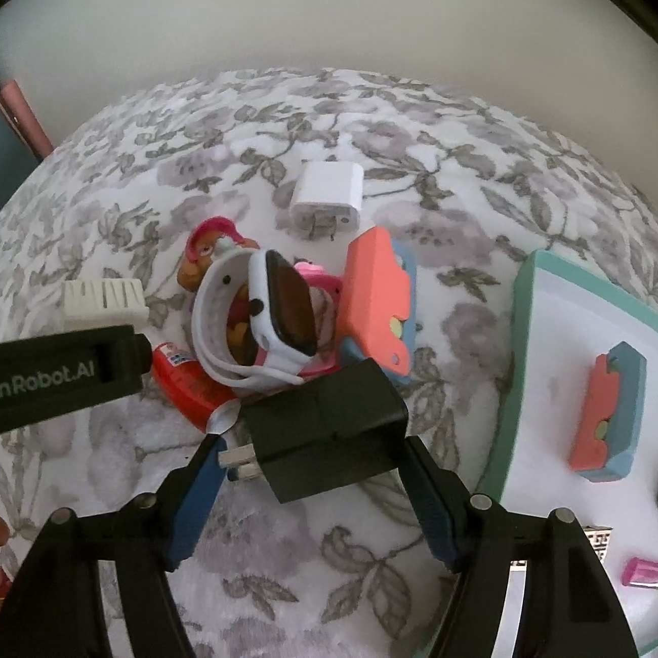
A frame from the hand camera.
Could a parallel gripper set to 12 cm close around the black plug adapter? Answer yes or no.

yes

